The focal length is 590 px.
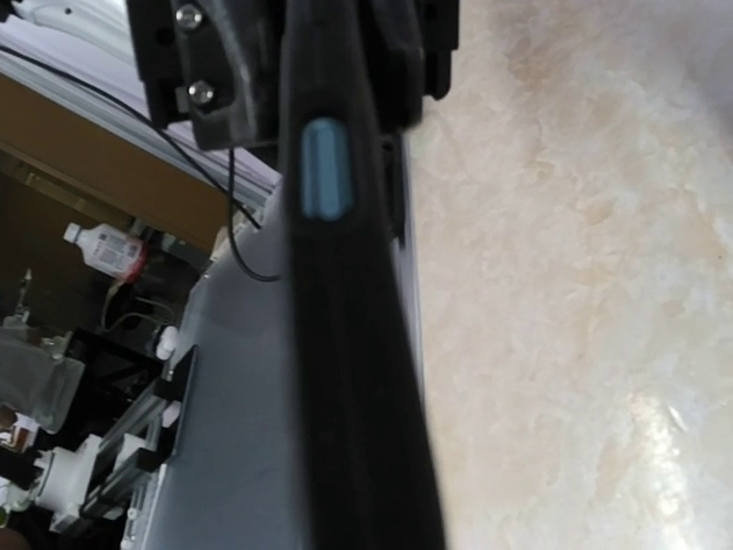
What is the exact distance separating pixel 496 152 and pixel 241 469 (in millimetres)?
348

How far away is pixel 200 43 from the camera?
14.4 cm

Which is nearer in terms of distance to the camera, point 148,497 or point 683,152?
point 683,152

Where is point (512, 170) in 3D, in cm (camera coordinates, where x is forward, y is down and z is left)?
(38.3, -6.9, -9.7)

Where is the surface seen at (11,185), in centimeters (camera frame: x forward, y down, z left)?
(491.0, -82.1, 326.3)

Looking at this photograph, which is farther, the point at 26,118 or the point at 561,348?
the point at 26,118

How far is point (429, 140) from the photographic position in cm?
50.5

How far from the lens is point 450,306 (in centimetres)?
37.5

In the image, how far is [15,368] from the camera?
7.964ft

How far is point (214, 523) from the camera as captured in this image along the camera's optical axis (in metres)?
0.51

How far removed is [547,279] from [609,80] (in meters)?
0.13

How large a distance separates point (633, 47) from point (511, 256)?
150mm

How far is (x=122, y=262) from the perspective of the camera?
91.7 centimetres

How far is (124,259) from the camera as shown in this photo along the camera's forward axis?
91.8 centimetres

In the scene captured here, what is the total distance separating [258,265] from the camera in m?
0.72

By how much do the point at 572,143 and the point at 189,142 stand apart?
57.5 cm

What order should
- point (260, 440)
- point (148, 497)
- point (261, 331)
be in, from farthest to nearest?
point (148, 497)
point (261, 331)
point (260, 440)

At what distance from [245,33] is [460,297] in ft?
0.94

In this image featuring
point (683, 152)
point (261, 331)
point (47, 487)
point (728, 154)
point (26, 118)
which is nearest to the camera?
point (728, 154)

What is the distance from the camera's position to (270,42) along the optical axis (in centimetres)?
10.1

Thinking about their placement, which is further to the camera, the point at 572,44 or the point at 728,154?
the point at 572,44

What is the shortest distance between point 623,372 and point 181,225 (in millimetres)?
1585

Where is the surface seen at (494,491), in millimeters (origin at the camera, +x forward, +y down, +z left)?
(277, 106, -63)
